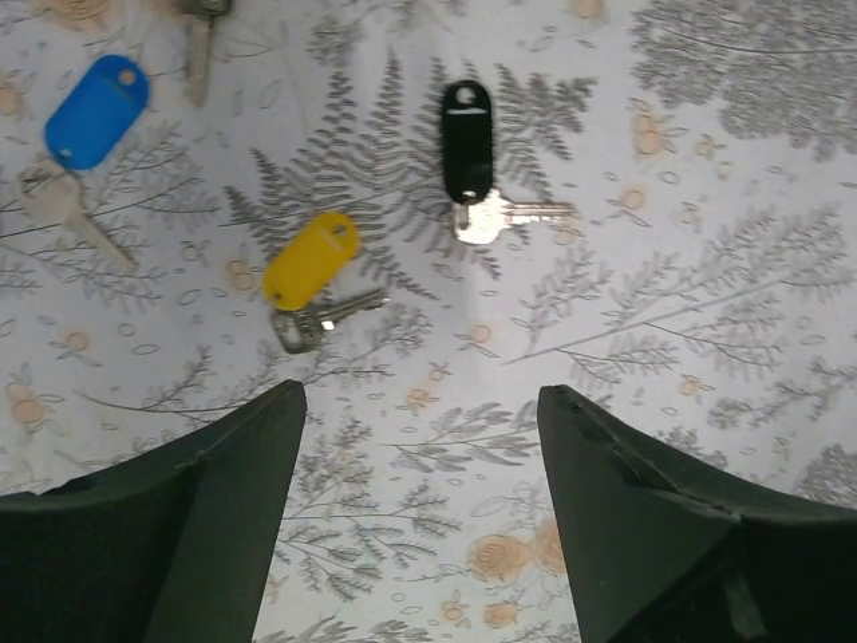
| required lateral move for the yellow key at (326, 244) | left |
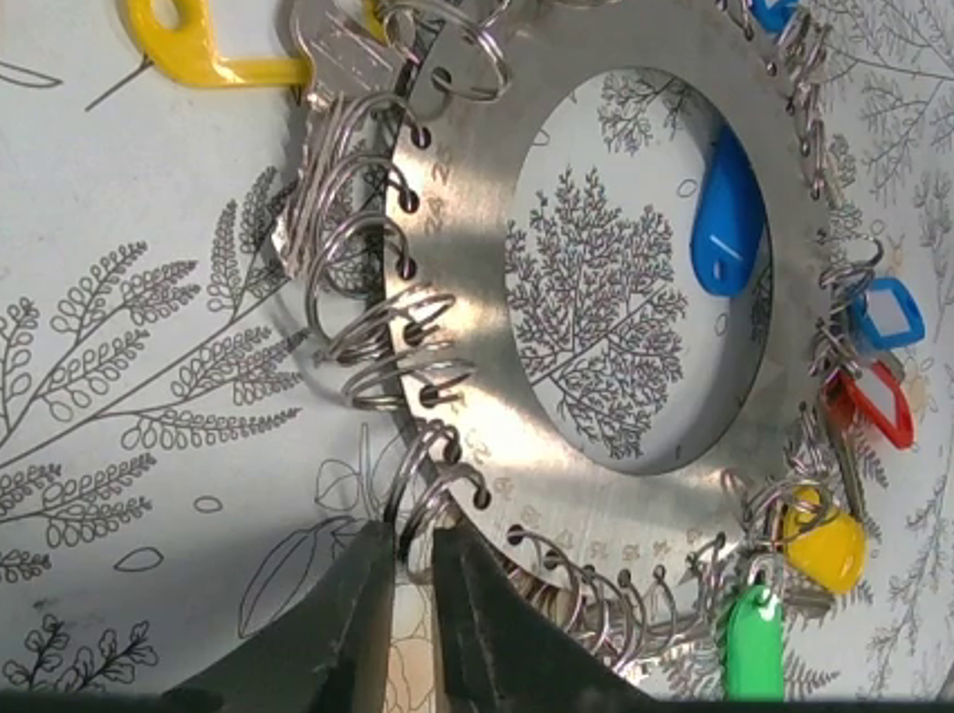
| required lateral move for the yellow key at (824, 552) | right |
